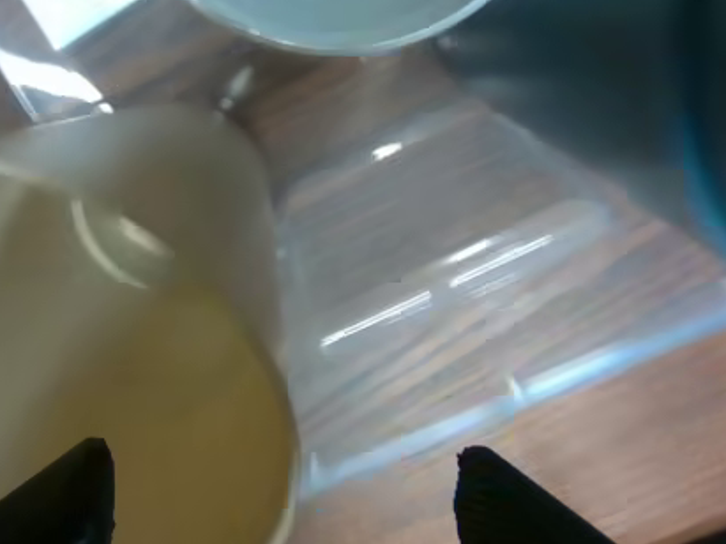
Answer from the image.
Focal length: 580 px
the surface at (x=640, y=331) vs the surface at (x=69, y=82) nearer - The surface at (x=69, y=82)
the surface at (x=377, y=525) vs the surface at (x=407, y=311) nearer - The surface at (x=407, y=311)
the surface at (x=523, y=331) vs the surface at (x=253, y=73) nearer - The surface at (x=253, y=73)
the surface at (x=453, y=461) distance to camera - 317 mm
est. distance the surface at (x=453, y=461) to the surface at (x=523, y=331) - 84 mm
